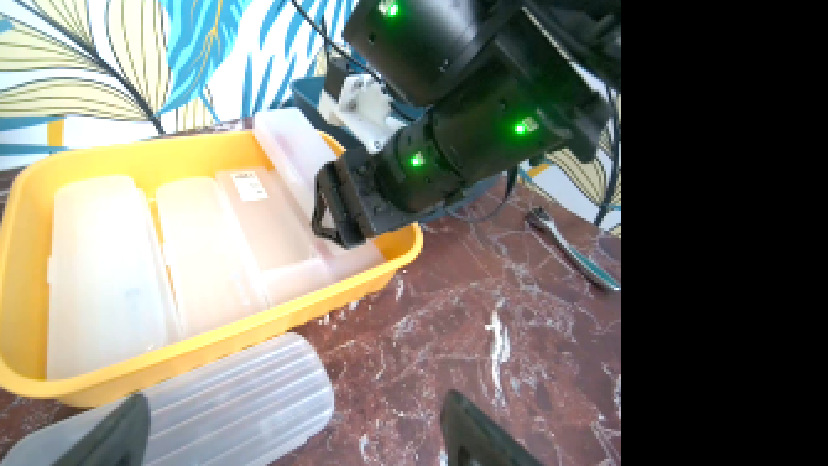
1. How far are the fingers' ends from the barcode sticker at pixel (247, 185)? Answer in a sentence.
Measured at the fingertips, my distance to the barcode sticker at pixel (247, 185) is 30.7 cm.
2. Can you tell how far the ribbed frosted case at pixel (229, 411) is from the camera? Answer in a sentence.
The ribbed frosted case at pixel (229, 411) sits 21.9 cm from the camera.
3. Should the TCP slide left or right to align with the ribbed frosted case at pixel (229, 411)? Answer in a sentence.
To grasp the ribbed frosted case at pixel (229, 411), the jaws have to slide left.
